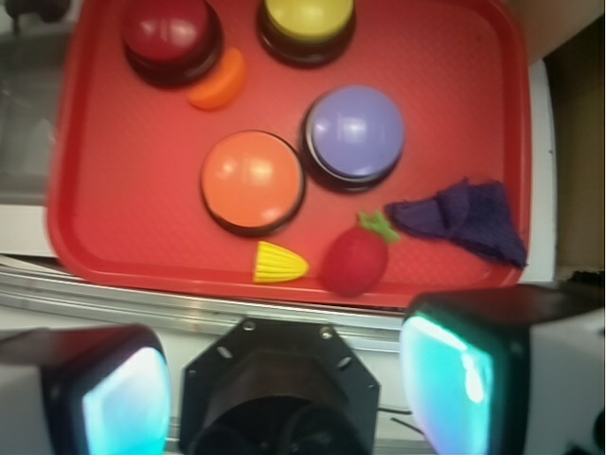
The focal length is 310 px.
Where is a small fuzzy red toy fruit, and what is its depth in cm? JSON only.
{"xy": [356, 260], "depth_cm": 23.0}
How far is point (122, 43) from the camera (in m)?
0.264
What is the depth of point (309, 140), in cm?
24.5
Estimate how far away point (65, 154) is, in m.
0.247
